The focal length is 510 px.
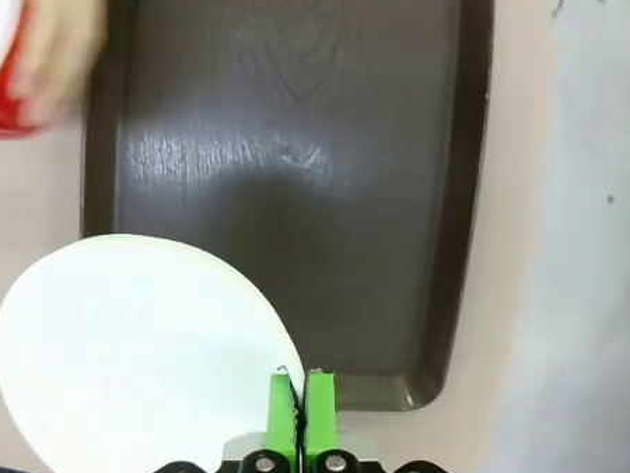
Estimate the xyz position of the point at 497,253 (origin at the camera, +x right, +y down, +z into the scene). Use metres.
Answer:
(0.152, 0.013, 0.402)

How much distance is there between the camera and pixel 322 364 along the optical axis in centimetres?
40.5

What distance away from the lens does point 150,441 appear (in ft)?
0.54

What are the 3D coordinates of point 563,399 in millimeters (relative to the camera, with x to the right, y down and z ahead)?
(864, 549, 1540)

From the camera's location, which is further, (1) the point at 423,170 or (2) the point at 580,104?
(2) the point at 580,104

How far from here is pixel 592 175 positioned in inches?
55.16

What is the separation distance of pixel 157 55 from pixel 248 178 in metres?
0.12

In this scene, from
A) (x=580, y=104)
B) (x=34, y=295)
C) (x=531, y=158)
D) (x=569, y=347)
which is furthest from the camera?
(x=569, y=347)

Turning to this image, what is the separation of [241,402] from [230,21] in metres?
0.28

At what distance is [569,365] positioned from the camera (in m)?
1.51

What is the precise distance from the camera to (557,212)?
1409 millimetres

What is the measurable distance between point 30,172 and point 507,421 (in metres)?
1.61

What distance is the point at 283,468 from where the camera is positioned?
0.331ft

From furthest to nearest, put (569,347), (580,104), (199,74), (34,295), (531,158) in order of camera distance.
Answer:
(569,347), (580,104), (531,158), (199,74), (34,295)

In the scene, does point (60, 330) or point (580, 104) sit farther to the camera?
point (580, 104)

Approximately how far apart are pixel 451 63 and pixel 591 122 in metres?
1.27

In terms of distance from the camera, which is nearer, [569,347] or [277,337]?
[277,337]

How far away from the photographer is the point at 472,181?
363 mm

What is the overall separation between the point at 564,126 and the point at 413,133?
1.23 metres

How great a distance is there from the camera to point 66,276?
0.15 m

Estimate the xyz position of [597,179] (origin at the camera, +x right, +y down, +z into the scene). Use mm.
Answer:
(878, -185, 1405)

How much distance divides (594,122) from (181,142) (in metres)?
1.42

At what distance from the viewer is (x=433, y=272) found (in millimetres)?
394
